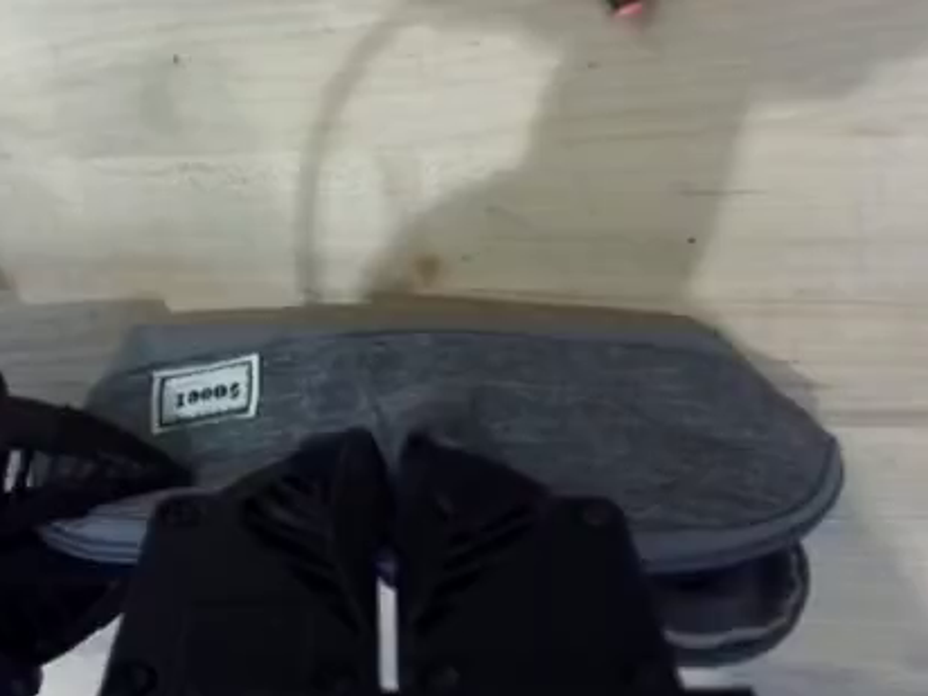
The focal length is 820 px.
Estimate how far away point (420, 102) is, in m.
0.259
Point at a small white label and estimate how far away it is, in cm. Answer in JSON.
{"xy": [208, 393], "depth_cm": 25.4}
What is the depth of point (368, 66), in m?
0.258
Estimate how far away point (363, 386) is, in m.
0.238
